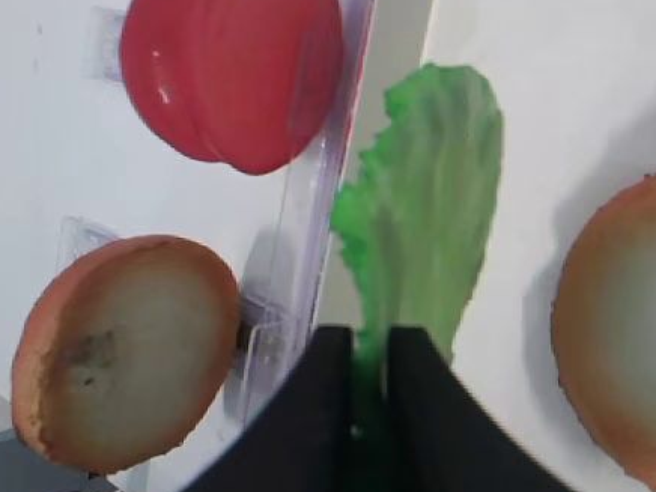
The direct distance between the spot at (x=614, y=241) and the green lettuce leaf at (x=428, y=203) works out to 0.104 m.
From the camera's viewpoint, the farther of the green lettuce leaf at (x=428, y=203) and the spot at (x=614, y=241) is the spot at (x=614, y=241).
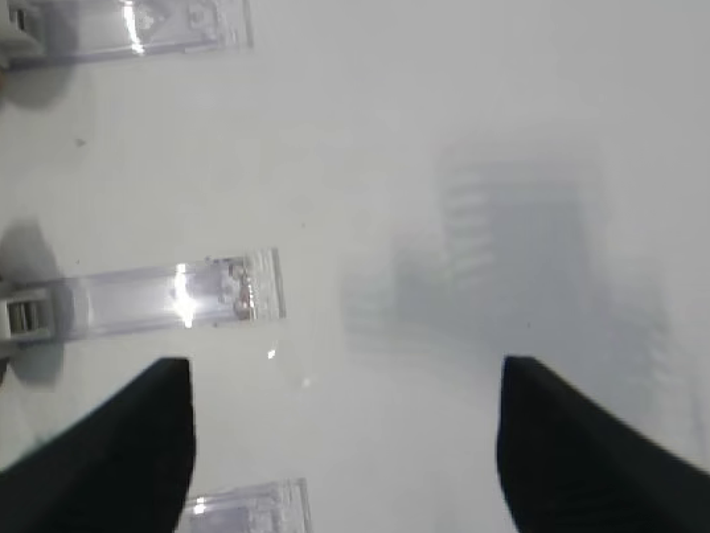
The direct distance between the spot at (x=168, y=193) and the patty holder at (x=131, y=302) works out to 0.061 m.
